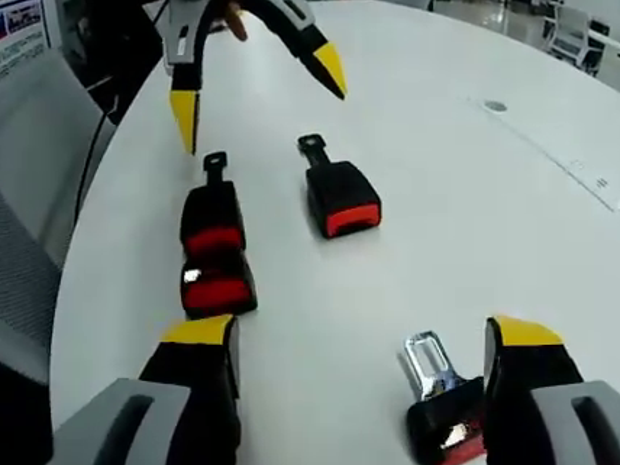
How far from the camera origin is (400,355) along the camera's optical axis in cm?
17.8

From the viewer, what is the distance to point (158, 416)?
0.06m

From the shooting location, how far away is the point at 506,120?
0.36 metres

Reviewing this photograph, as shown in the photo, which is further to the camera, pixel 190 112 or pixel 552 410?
pixel 190 112

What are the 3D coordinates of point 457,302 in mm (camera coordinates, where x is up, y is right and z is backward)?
(-52, 102, -197)

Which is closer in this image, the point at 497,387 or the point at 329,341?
the point at 497,387

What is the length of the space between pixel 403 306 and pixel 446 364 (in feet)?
0.17

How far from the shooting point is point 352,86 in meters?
0.45

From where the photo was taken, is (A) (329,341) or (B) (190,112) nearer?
(A) (329,341)

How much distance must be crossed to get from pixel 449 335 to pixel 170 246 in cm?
23.3

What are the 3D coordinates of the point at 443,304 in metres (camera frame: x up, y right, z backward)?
(-0.053, 0.091, -0.197)

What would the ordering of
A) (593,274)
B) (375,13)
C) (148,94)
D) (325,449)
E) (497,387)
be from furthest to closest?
(375,13) → (148,94) → (593,274) → (325,449) → (497,387)

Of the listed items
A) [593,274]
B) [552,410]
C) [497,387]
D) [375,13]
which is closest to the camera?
[552,410]

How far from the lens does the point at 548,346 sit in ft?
0.24

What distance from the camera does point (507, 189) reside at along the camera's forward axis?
0.27 meters

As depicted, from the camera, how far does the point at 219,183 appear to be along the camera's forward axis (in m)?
0.27

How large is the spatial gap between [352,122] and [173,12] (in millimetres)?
259

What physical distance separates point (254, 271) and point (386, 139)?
22.1cm

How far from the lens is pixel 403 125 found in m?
0.36

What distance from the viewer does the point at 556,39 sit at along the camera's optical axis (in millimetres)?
1557

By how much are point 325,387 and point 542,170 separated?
0.33 meters

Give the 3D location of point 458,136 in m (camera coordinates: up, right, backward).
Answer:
(0.116, 0.183, -0.335)

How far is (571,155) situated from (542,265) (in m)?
0.23
